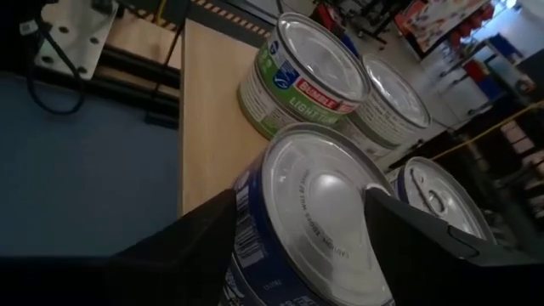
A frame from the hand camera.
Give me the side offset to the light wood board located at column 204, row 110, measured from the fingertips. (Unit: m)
The off-center distance of the light wood board from the gripper centerline is 0.060 m to the left.
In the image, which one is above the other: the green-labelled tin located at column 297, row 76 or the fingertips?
In the image, the green-labelled tin located at column 297, row 76 is above the fingertips.
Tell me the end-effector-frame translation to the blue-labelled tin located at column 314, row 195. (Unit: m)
The fingertips will meet the blue-labelled tin located at column 314, row 195 after a gripper-frame move of 0.005 m to the right, 0.002 m up and 0.001 m forward.
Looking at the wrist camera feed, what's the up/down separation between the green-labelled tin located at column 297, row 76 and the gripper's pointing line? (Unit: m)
The vertical component of the green-labelled tin located at column 297, row 76's offset from the gripper axis, in the wrist image, is 0.040 m up.
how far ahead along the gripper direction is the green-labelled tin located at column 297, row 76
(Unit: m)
The axial distance from the jaws to the green-labelled tin located at column 297, row 76 is 0.084 m.
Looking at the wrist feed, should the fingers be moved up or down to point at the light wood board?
For the fingers to point right at the light wood board, the wrist-cam view says move up.
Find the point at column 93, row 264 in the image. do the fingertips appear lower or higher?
The fingertips are higher in the image.
